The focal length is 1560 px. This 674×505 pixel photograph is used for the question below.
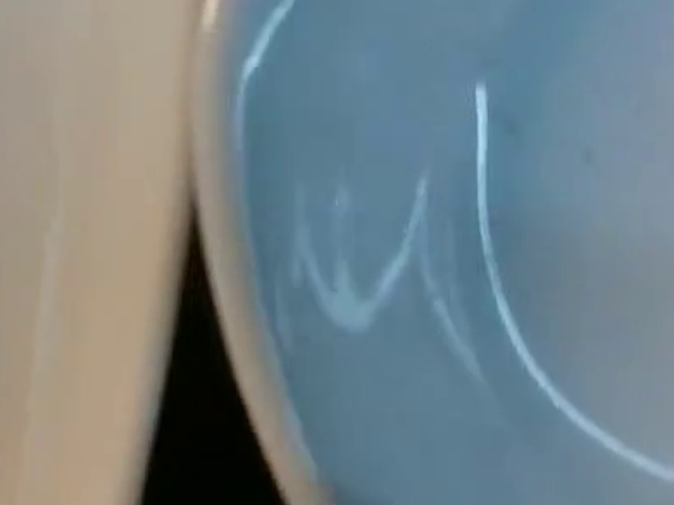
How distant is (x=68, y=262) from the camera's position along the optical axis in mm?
160

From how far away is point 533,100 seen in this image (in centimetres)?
16.4

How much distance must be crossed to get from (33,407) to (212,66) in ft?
0.148

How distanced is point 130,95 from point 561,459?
0.060 meters

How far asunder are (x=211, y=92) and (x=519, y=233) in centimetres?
4.1

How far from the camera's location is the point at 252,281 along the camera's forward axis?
5.77 inches

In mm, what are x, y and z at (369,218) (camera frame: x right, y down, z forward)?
(3, -3, 157)

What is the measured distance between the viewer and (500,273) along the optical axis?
16.7 centimetres

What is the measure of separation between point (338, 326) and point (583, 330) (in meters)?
0.029

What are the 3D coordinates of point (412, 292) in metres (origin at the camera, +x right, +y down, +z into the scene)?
(0.008, 0.004, 0.162)

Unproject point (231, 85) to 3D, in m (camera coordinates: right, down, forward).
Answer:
(-0.009, -0.015, 0.142)

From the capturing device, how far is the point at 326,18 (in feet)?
0.479

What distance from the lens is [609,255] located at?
6.71 inches

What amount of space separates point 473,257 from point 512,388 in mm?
15

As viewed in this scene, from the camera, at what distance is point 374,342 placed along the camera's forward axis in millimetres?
160

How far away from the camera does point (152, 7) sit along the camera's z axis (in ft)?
0.497

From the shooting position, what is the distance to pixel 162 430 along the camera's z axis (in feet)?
0.556

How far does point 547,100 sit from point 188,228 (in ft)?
0.125
